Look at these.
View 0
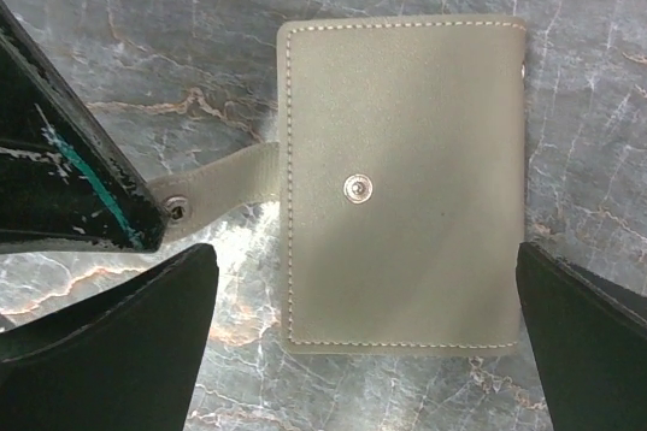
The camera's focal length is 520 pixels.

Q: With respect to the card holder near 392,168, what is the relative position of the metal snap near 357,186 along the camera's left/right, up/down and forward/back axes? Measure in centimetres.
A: 1.2 cm to the left; 0.6 cm down; 0.1 cm forward.
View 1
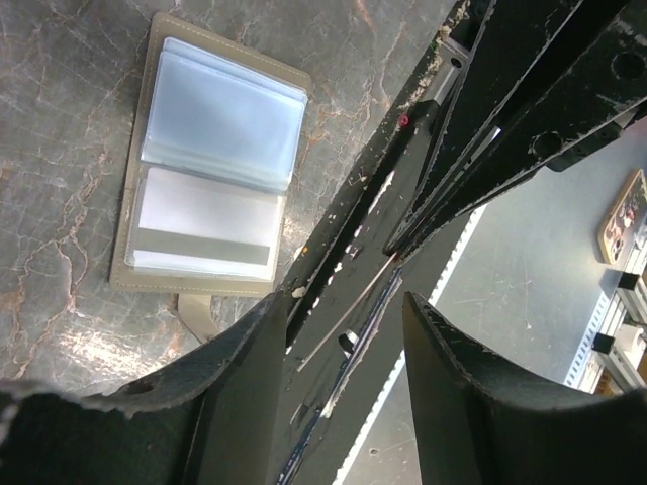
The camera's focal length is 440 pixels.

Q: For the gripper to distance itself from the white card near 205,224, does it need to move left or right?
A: Right.
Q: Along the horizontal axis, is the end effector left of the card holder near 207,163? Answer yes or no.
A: No.
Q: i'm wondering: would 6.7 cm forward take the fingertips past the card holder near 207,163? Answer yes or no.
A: No.
